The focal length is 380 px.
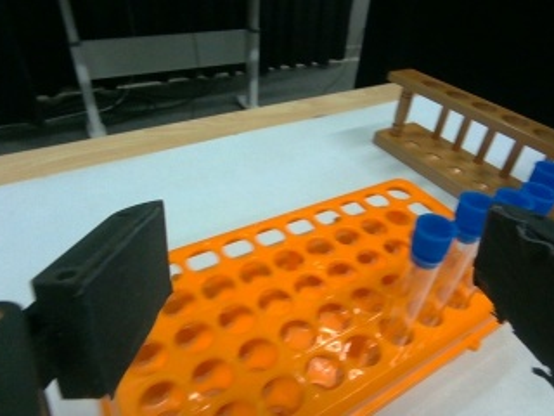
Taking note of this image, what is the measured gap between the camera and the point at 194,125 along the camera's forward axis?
503 mm

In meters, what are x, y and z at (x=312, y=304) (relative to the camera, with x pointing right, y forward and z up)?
(0.019, 0.198, -0.051)

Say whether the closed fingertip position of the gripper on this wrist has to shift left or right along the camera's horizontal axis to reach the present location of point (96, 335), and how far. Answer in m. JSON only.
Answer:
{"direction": "left", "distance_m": 0.044}

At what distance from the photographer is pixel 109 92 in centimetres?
197.9

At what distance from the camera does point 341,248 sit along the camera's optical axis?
23.3cm

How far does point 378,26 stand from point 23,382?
158.4cm

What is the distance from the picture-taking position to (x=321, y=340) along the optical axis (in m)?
0.182

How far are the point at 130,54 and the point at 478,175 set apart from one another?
156.1 centimetres

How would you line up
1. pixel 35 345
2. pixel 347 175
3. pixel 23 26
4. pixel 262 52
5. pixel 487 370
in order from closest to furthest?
pixel 35 345, pixel 487 370, pixel 347 175, pixel 23 26, pixel 262 52

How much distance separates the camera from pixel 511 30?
98.9 centimetres

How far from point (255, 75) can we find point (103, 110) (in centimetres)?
75.0

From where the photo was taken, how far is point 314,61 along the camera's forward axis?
2.548 meters

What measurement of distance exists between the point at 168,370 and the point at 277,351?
49 millimetres

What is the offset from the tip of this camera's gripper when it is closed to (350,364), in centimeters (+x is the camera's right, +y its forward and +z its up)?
(2.1, 6.0, -6.5)

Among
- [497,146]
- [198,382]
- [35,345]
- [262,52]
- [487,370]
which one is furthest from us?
[262,52]

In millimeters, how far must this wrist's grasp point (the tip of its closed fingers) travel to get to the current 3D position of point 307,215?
143

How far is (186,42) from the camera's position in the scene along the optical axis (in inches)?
64.73

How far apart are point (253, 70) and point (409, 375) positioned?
70.55 inches

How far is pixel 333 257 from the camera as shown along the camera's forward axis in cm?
22.7

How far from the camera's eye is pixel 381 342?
0.599 feet

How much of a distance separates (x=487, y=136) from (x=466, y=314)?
0.805 feet

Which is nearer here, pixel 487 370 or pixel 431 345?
pixel 431 345

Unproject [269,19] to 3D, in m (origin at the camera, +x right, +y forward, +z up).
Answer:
(-0.044, 2.201, 1.102)

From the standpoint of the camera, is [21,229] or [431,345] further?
[21,229]

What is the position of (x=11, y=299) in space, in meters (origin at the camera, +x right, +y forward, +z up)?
(-0.174, 0.250, -0.060)

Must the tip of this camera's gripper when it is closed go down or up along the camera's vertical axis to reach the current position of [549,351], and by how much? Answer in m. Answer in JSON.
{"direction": "down", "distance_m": 0.019}

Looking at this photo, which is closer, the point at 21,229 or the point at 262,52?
the point at 21,229
